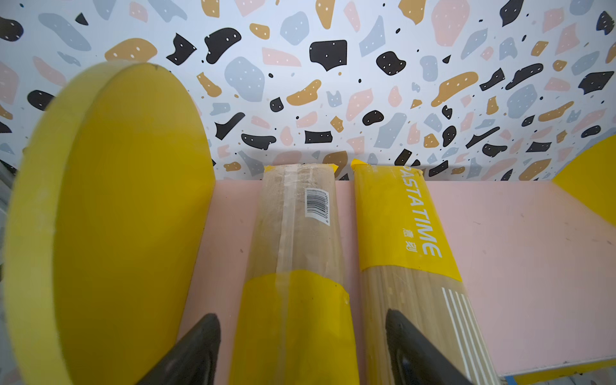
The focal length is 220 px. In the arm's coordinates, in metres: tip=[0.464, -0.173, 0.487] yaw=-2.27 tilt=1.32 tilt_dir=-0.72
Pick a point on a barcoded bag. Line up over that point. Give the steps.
Barcoded bag: pixel (297, 233)
Where the gripper would land: (295, 354)
Error right in the image ~ -0.001 m
Error up in the image ~ 0.075 m
Image right, in the arm's axes = (cos(yaw), sin(yaw)) = (cos(-2.27), sin(-2.27)) = (-0.644, -0.765)
Image up, in the arm's axes = (-sin(yaw), cos(yaw)) = (0.765, -0.644)
Move = error right * image right + error up * image up = -0.001 * (-0.644, -0.765) + 0.075 * (0.765, -0.644) = (0.058, -0.048) m
Goal = tip + move = (0.464, -0.173) + (0.058, -0.048) = (0.522, -0.221) m
Distance to move = sqrt(0.058**2 + (-0.048)**2) = 0.075 m
Lined up already (within 0.02 m)? 0.075 >= 0.02, so no
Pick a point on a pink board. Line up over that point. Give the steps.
Pink board: pixel (517, 267)
Where the gripper would land: (295, 354)
Error right in the image ~ 0.215 m
Error up in the image ~ 0.080 m
Image right, in the arm's axes = (cos(yaw), sin(yaw)) = (cos(-2.27), sin(-2.27)) = (-0.644, -0.765)
Image up, in the arm's axes = (-sin(yaw), cos(yaw)) = (0.765, -0.644)
Move = error right * image right + error up * image up = 0.215 * (-0.644, -0.765) + 0.080 * (0.765, -0.644) = (-0.077, -0.216) m
Goal = tip + move = (0.464, -0.173) + (-0.077, -0.216) = (0.387, -0.389) m
Distance to move = sqrt((-0.077)**2 + (-0.216)**2) = 0.229 m
Lined up already (within 0.02 m)? 0.229 >= 0.02, so no
